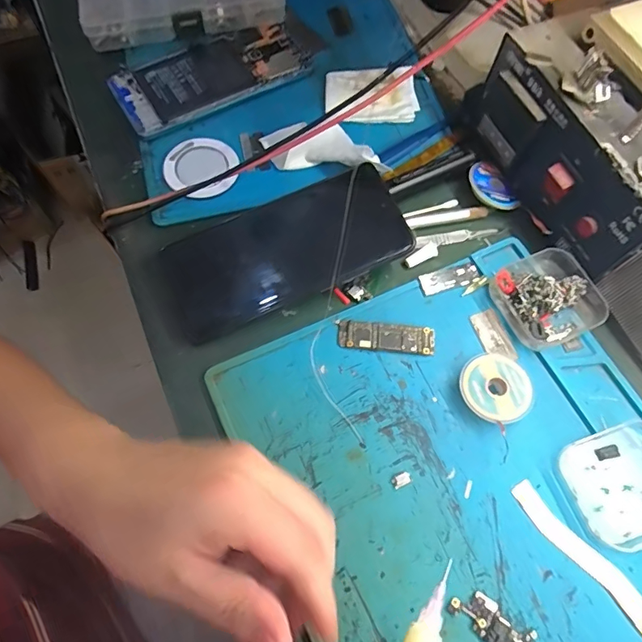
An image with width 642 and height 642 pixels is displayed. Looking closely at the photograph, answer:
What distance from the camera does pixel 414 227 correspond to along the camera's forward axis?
342 mm

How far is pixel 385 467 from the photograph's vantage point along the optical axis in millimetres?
272

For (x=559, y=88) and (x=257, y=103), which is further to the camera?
(x=257, y=103)

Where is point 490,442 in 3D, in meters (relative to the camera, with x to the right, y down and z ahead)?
(0.105, 0.076, 0.280)

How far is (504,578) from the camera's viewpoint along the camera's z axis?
0.818 feet

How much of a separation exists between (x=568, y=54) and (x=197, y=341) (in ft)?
0.991

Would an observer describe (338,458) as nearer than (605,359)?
Yes

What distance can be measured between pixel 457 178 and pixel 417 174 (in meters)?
0.033

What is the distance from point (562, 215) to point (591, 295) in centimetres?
5.9

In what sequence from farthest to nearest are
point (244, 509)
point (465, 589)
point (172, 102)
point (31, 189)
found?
1. point (31, 189)
2. point (172, 102)
3. point (465, 589)
4. point (244, 509)

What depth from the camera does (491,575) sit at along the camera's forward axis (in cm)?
25.0

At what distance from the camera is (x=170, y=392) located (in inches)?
11.40

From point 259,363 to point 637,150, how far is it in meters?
0.259

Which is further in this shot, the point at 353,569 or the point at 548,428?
the point at 548,428

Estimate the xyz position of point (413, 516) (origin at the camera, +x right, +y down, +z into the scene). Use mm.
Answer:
(54, 115, 260)

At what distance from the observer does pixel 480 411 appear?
0.279 m

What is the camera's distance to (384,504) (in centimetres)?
26.3

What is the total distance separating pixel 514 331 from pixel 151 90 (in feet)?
1.124

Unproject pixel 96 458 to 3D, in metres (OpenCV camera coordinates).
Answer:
(-0.107, 0.066, 0.210)

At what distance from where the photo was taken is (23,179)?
1233mm

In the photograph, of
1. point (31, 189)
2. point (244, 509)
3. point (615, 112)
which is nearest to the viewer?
point (244, 509)

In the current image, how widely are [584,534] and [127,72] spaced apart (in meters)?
0.471

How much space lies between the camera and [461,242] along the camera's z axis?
0.344 metres
